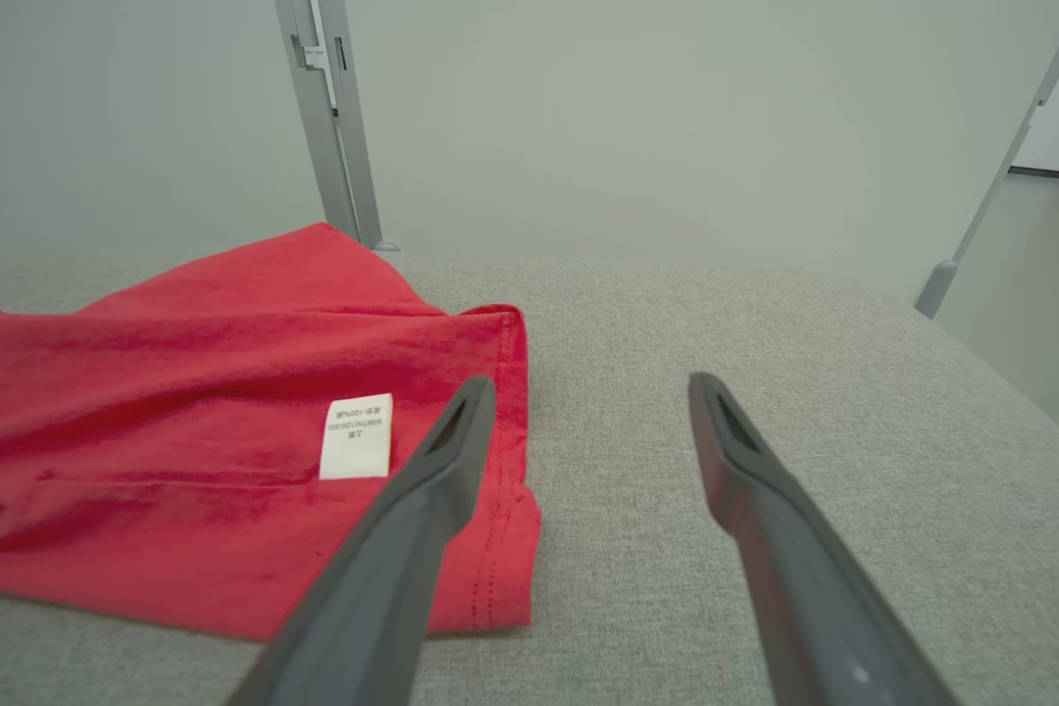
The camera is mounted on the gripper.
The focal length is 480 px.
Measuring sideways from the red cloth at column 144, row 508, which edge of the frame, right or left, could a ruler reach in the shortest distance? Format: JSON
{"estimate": "left"}
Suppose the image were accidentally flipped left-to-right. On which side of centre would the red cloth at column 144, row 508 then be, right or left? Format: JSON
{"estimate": "right"}
